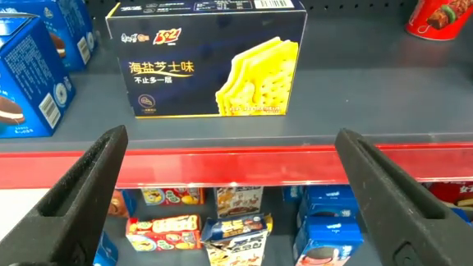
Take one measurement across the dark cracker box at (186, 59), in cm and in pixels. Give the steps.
True span: about 15.7 cm
Endpoints: (118, 59), (297, 59)
Span in pixels = 297 - 118 = 179 px
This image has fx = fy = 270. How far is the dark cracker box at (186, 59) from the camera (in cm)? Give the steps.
Distance = focal length * true span / span in pixels = 270 * 15.7 / 179 = 23.7 cm
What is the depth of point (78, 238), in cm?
7.8
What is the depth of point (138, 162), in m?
0.26
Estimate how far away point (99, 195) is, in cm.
9.5
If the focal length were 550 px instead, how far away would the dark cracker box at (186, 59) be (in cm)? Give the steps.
Distance = focal length * true span / span in pixels = 550 * 15.7 / 179 = 48.2 cm
